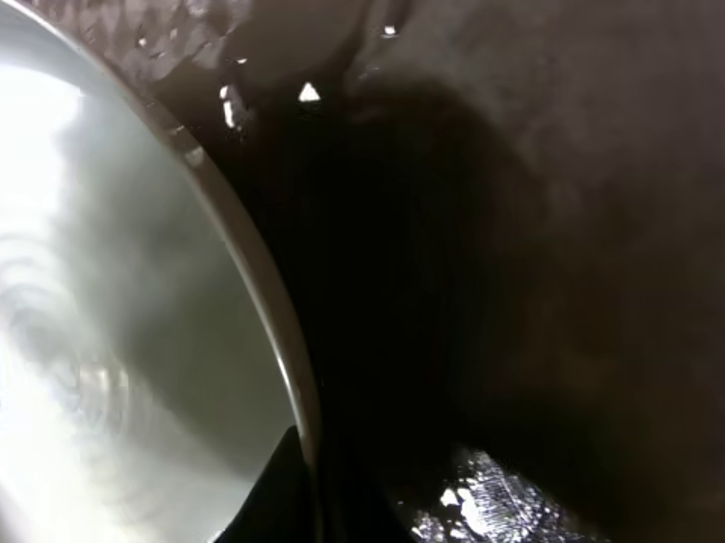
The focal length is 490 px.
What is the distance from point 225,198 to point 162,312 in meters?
0.033

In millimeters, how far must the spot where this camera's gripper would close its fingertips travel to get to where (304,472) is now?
22

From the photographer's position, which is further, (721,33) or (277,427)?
(277,427)

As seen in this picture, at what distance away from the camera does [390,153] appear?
0.341 feet

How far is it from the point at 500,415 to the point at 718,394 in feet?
0.110

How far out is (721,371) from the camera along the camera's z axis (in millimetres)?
75

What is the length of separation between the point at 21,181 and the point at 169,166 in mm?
45

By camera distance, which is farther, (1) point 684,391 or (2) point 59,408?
(2) point 59,408

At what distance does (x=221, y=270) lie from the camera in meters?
0.103

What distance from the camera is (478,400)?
0.098m

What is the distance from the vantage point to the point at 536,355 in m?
0.090

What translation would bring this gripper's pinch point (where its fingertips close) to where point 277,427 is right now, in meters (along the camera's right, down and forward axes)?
(-0.009, -0.001, 0.008)

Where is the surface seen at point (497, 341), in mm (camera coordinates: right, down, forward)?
(25, 13, 94)

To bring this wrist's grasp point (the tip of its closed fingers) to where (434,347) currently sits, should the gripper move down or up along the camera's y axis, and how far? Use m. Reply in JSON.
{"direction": "up", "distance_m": 0.019}

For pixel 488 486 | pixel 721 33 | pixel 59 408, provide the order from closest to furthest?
pixel 721 33
pixel 488 486
pixel 59 408

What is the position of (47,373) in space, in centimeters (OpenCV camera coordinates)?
(-8.5, 2.7, 12.4)

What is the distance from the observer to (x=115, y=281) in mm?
113

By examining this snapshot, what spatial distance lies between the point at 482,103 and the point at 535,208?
0.072 ft

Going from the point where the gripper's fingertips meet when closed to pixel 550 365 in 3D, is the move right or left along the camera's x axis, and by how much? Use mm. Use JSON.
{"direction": "right", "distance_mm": 42}

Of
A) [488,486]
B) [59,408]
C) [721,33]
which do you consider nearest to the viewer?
[721,33]

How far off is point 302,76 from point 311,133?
0.56 inches

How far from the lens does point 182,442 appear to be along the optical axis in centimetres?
11.3

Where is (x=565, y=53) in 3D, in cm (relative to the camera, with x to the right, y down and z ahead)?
(3.3, -3.6, 8.3)

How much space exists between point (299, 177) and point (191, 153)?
1.10 inches

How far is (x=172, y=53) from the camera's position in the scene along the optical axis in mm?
146

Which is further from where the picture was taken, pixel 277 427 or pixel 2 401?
pixel 2 401

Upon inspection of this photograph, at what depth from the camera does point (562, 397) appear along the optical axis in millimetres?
89
